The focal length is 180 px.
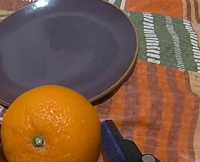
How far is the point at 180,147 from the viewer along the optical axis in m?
0.147

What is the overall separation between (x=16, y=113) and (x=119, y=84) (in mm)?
103

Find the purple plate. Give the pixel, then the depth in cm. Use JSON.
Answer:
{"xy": [58, 43], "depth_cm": 21.3}

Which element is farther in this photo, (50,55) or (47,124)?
(50,55)

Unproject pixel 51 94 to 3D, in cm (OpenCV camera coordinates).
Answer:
(-2.8, 0.8, 10.3)

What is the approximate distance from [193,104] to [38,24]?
0.698 feet

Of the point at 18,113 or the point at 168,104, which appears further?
the point at 168,104

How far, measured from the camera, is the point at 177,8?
29.4 centimetres

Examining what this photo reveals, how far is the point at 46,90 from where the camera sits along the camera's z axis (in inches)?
4.20

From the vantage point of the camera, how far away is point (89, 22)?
0.231m

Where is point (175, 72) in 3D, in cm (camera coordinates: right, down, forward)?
(8.7, -0.9, 19.6)

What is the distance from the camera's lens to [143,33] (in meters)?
0.233

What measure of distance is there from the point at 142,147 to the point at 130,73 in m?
0.074

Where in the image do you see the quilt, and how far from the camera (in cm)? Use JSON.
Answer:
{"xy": [173, 89], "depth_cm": 17.5}

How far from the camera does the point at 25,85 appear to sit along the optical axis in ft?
0.576

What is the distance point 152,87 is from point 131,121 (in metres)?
0.044

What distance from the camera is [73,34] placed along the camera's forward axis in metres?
0.222

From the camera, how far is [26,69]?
0.188m

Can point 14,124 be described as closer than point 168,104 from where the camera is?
Yes
